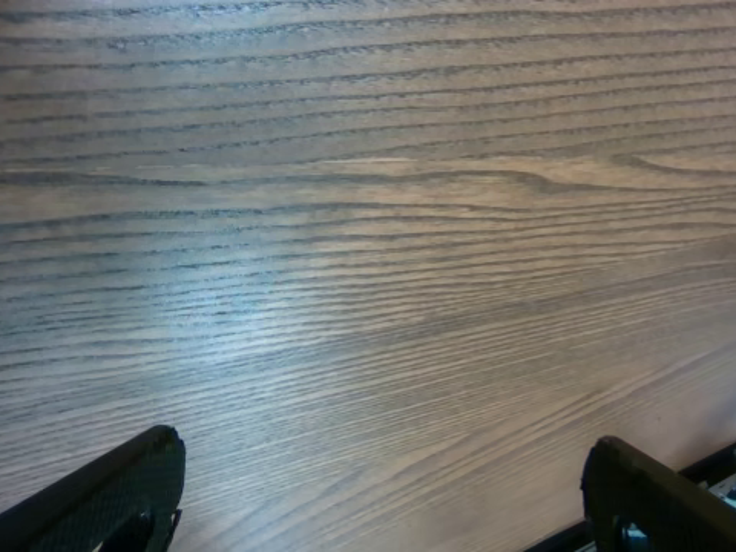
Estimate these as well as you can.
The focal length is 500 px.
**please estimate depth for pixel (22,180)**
The camera is 12.2 centimetres from pixel (22,180).

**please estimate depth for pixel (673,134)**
The camera is 22.1 centimetres from pixel (673,134).

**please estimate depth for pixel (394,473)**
The camera is 27.0 centimetres from pixel (394,473).

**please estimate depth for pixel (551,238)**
The camera is 22.2 centimetres from pixel (551,238).

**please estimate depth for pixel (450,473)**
The camera is 29.9 centimetres from pixel (450,473).

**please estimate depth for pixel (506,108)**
The camera is 17.3 centimetres from pixel (506,108).

